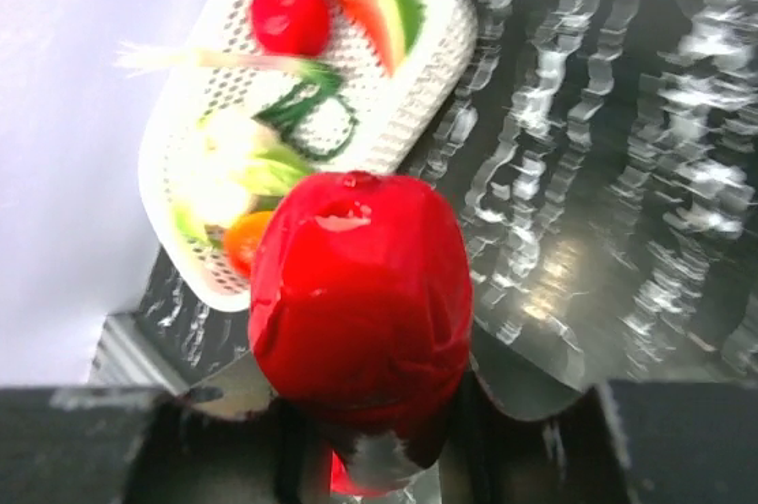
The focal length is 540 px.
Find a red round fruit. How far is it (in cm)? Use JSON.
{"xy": [289, 18], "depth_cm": 45.0}
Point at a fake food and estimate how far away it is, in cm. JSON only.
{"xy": [271, 172], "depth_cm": 46.7}
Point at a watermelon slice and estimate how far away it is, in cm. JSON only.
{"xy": [382, 3], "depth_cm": 42.2}
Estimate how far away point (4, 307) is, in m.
0.63
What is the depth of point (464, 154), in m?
0.42
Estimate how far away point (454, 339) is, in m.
0.08
